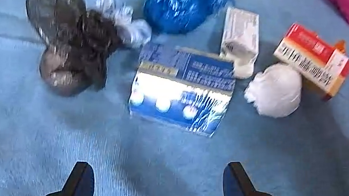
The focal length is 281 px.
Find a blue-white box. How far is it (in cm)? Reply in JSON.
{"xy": [182, 89], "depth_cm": 23.2}
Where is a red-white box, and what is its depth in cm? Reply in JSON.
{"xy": [315, 60], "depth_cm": 25.9}
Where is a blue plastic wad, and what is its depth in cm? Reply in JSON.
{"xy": [180, 5], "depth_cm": 29.5}
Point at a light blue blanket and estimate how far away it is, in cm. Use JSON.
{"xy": [127, 194], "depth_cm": 20.0}
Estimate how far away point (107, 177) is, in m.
0.206
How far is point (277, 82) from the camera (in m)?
0.241
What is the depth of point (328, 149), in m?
0.248
